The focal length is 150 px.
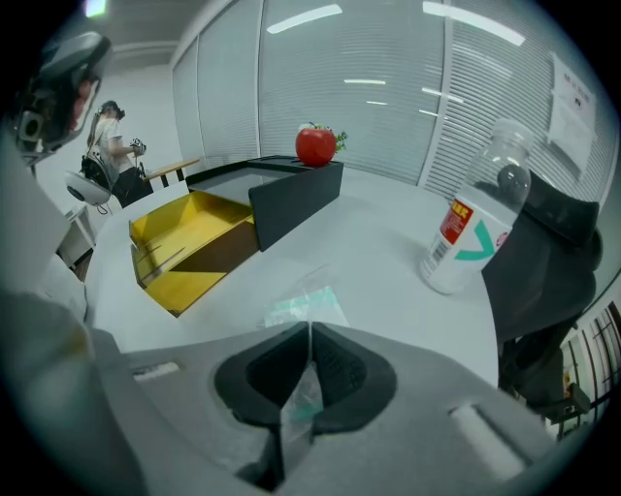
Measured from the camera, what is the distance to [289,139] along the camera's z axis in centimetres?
82.3

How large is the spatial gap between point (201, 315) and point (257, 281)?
6.5 centimetres

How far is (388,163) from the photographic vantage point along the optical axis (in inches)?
24.37

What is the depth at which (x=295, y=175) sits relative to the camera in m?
0.177

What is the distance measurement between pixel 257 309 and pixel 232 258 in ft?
0.209

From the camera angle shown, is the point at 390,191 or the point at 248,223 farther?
the point at 390,191

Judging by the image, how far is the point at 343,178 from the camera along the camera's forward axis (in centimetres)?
50.5

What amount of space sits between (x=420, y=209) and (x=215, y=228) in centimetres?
47.4

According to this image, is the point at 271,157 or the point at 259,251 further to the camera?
the point at 271,157

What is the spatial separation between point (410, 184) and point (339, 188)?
1.704 feet

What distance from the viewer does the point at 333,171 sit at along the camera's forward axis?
26.3cm

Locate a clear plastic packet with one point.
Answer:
(302, 305)

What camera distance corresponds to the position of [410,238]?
0.224m

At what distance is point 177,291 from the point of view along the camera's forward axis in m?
0.099

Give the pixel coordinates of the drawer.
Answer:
(155, 227)

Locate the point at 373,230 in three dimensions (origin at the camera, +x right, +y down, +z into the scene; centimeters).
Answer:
(10.4, -3.5, 23.7)

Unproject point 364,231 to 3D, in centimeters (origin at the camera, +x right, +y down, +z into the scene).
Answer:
(8.6, -3.2, 23.3)

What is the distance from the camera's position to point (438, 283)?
0.133 m

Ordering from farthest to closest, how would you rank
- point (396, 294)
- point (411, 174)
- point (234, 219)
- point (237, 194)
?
point (411, 174)
point (234, 219)
point (237, 194)
point (396, 294)
